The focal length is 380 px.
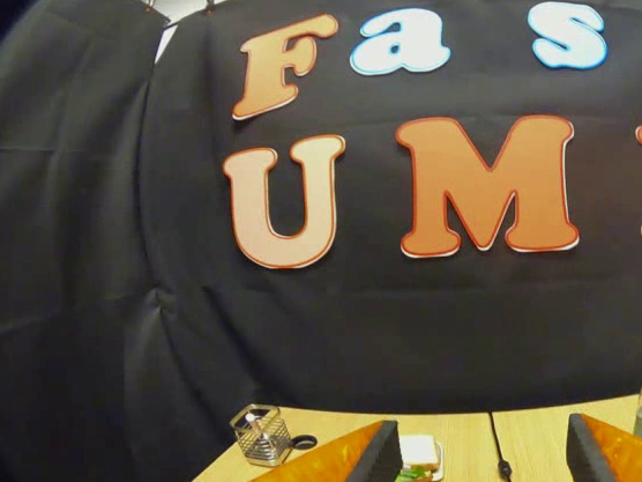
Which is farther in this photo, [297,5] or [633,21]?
[297,5]

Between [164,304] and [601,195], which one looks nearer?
[601,195]

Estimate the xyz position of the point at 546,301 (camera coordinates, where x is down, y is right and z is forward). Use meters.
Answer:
(0.124, 0.392, 0.544)

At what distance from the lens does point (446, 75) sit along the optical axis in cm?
63.8

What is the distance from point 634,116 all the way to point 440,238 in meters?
0.480

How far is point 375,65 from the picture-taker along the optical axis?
2.328 ft

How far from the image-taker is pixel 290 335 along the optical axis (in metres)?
0.762

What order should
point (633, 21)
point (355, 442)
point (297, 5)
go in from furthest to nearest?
point (297, 5) > point (633, 21) > point (355, 442)

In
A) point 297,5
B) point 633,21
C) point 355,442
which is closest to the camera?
point 355,442

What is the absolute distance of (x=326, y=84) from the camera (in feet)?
2.468

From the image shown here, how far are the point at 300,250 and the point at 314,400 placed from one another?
382mm

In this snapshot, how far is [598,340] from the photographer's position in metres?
0.511

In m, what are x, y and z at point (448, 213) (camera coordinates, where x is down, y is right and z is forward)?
(-0.057, 0.223, 0.613)

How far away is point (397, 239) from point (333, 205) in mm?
151

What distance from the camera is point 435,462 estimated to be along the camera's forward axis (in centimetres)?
42.2

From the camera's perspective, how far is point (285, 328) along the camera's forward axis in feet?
2.509

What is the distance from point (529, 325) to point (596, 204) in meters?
0.286

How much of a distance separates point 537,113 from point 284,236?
566 millimetres

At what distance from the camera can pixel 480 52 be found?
0.613 meters

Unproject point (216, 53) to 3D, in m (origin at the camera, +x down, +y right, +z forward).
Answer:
(-0.612, -0.385, 0.942)

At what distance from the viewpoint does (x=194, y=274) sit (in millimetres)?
860

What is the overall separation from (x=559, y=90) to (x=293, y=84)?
0.580 meters

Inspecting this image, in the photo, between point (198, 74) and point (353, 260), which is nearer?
point (353, 260)
